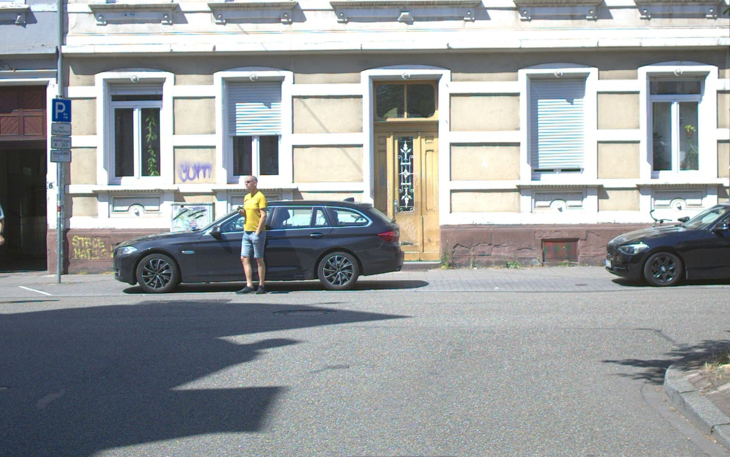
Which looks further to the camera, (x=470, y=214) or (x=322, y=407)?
(x=470, y=214)

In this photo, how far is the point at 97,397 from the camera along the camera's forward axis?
11.0 metres

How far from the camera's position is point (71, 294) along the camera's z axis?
23393 millimetres

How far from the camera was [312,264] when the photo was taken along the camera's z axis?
75.5 feet

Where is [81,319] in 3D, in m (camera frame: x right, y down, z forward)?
(-3.54, 1.13, 17.55)

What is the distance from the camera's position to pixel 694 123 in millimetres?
27953

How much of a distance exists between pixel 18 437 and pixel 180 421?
1092 millimetres

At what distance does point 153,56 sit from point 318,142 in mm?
3699

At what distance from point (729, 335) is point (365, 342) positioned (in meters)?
3.85

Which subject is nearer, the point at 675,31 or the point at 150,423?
the point at 150,423

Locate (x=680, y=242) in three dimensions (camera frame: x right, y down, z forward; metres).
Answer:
(5.18, 0.23, 23.07)

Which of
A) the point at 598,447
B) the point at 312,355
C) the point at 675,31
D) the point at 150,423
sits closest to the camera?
the point at 598,447

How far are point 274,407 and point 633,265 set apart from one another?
13908 mm

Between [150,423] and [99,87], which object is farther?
[99,87]

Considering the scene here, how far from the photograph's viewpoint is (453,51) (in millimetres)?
27611

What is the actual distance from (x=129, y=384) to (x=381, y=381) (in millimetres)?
2091

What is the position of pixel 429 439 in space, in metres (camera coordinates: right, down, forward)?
(0.40, 1.32, 8.88)

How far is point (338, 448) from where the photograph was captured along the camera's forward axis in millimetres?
8678

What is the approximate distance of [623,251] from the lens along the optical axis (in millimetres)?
23683

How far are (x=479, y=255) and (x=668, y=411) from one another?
17535mm

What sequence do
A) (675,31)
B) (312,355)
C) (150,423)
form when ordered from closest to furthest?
(150,423), (312,355), (675,31)

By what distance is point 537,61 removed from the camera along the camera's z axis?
2770 cm

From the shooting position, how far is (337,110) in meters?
27.8
